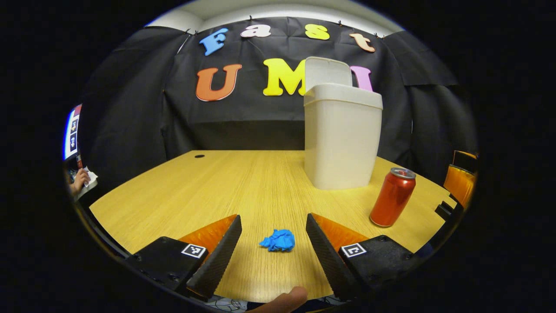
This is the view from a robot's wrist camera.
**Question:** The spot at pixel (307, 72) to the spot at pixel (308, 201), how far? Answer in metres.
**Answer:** 0.442

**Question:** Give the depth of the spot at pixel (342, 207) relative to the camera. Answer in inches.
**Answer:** 9.2

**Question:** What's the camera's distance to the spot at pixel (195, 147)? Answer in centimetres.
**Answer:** 70.9

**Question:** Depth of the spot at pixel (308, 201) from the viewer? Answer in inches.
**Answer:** 10.4

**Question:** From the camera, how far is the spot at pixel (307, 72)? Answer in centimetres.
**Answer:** 37.2

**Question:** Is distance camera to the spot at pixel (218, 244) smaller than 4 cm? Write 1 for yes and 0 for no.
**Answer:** 0

